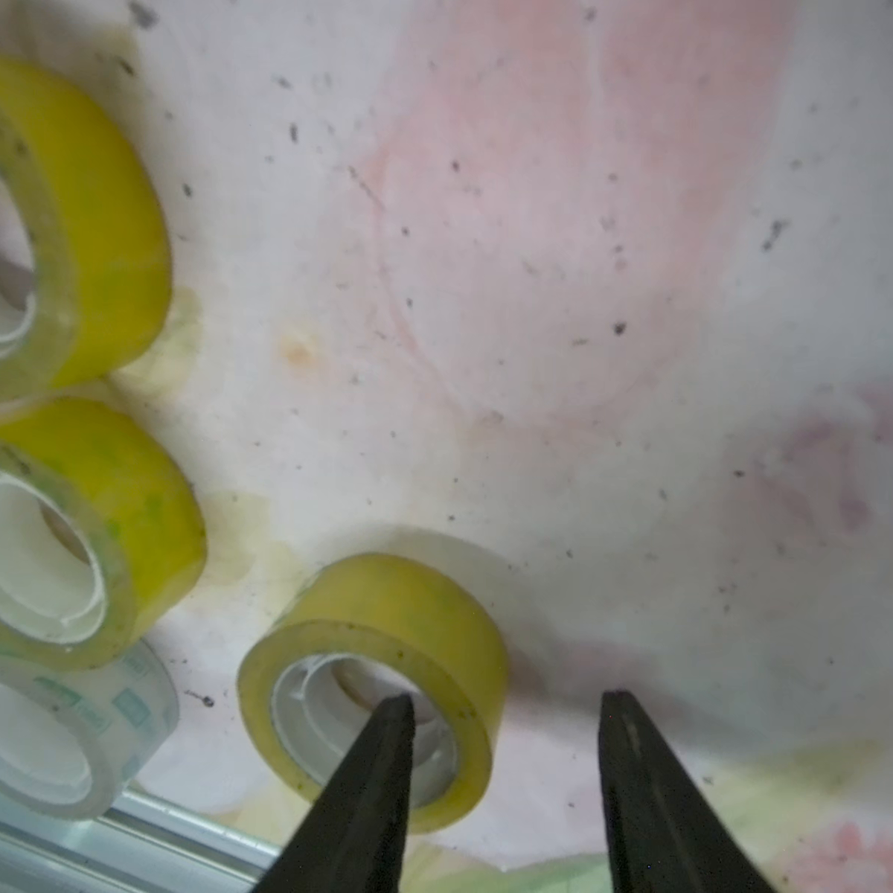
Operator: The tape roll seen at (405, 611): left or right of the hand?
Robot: Left
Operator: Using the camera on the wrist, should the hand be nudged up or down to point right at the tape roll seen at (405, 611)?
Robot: Up
